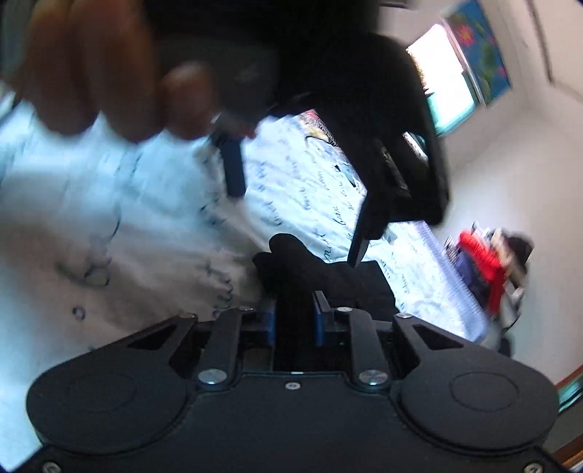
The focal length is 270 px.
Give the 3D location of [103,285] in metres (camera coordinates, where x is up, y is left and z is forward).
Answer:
(-0.024, 0.091, 0.105)

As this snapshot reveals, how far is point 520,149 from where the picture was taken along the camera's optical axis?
82.57 inches

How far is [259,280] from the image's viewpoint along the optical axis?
0.189 meters

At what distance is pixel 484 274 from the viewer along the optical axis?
1570 millimetres

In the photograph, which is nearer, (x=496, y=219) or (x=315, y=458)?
(x=315, y=458)

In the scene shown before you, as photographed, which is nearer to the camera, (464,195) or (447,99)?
(447,99)

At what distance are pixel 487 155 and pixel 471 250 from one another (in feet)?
4.785

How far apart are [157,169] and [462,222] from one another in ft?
9.594

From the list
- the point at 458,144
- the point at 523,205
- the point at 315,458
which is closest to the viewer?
the point at 315,458

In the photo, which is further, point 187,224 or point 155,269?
point 187,224

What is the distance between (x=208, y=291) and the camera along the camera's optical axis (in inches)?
6.03

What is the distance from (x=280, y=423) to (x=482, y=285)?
206.8 centimetres

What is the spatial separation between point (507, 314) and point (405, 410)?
233.1 cm

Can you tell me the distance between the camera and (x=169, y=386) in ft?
0.157

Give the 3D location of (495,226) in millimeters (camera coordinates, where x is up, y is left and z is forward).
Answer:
(102, -1991, 2155)

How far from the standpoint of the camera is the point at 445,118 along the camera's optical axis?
224.4cm

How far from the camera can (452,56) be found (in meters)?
1.734

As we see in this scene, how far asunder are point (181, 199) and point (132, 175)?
0.040 m

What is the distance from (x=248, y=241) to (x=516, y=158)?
10.542ft

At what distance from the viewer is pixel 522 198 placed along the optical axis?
1995mm

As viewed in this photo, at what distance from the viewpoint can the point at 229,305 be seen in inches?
6.26

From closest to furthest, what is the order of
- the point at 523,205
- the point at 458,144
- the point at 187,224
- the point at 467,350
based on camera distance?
1. the point at 467,350
2. the point at 187,224
3. the point at 523,205
4. the point at 458,144

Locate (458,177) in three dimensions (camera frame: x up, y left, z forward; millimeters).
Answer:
(673, -1859, 2624)
